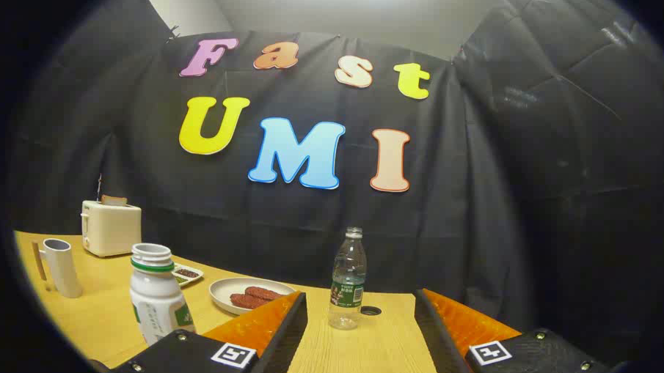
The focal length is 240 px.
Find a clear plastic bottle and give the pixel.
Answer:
(348, 279)

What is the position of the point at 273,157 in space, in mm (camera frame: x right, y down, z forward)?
(-238, -133, 948)

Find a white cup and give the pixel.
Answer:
[61, 267]

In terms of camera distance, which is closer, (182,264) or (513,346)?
(513,346)

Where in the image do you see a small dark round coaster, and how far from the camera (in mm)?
(370, 311), 473 mm

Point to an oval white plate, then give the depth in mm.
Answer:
(222,292), 462 mm

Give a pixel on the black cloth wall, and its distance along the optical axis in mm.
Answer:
(512, 220), 620 mm

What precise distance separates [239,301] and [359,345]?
9.96 inches

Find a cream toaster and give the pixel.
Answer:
[111, 227]

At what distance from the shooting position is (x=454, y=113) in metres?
0.945

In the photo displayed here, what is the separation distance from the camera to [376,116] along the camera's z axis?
99.4cm

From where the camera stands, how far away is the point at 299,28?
1156 millimetres

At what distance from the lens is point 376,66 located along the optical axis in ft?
3.473

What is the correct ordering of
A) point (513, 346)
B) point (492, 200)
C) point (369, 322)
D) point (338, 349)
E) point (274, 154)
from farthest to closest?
point (274, 154) → point (492, 200) → point (369, 322) → point (338, 349) → point (513, 346)

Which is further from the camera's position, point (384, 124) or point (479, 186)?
point (384, 124)

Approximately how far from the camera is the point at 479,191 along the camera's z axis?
76.5cm

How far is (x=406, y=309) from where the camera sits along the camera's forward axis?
47.8 centimetres

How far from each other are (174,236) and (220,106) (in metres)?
0.711

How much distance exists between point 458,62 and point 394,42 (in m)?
0.389

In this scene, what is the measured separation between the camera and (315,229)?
897 millimetres

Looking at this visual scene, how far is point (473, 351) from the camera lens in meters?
0.054

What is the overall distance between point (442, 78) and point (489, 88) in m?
0.331

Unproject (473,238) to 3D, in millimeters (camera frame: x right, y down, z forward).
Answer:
(502, 211, 733)
